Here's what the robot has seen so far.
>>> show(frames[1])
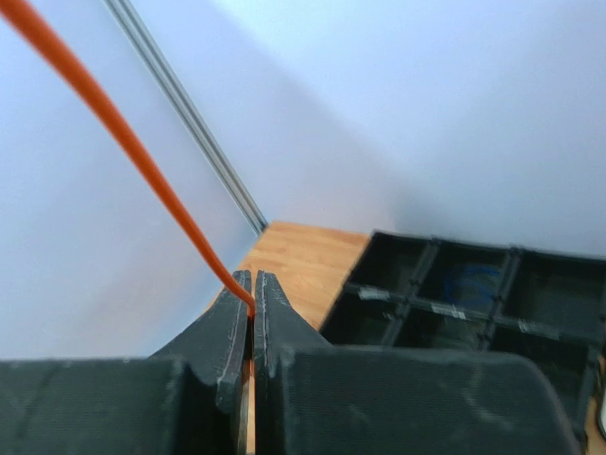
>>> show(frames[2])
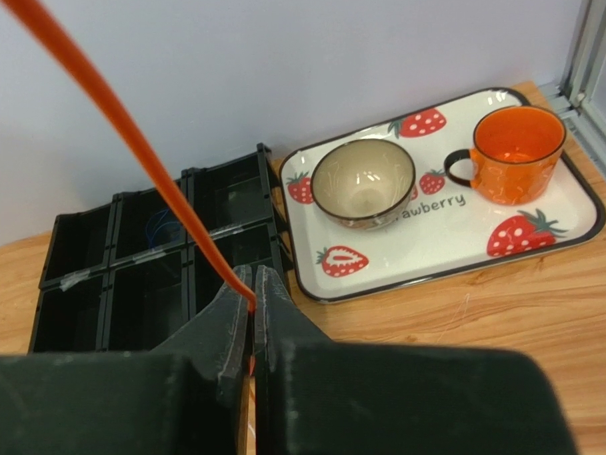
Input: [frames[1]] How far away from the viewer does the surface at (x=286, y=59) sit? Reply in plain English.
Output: That's 70.7 cm.
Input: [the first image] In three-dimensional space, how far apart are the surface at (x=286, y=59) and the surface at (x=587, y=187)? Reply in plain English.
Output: Looks like 46.9 cm.
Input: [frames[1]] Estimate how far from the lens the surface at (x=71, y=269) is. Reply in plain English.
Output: Roughly 79.6 cm.
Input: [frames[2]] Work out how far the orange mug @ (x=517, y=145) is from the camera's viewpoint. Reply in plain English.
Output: Roughly 54.8 cm.
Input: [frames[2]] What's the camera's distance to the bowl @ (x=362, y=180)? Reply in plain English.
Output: 60.2 cm from the camera.
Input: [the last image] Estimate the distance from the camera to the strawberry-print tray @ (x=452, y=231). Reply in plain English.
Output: Estimated at 55.7 cm.
